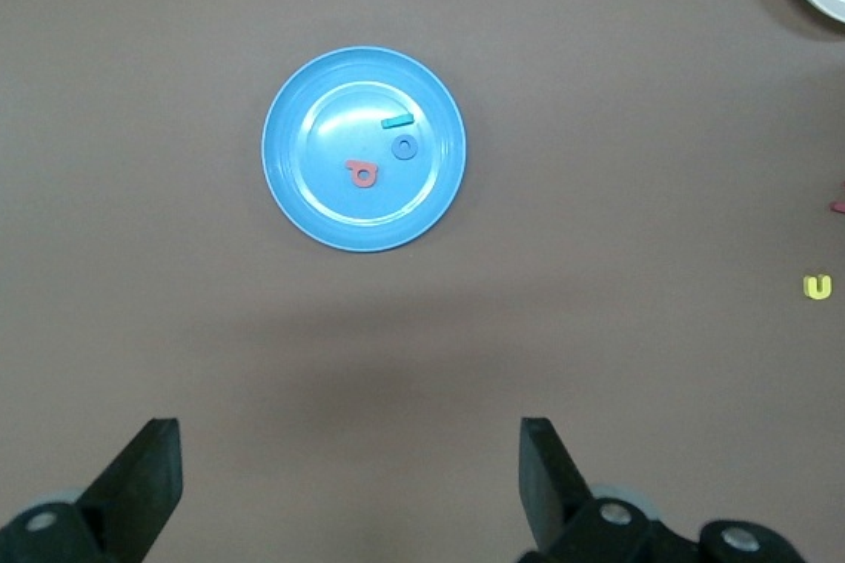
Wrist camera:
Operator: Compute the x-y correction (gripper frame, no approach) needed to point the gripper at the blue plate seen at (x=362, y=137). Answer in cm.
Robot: left: 1.6cm; up: 10.2cm
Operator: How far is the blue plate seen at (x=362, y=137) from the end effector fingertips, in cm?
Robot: approx. 43.2cm
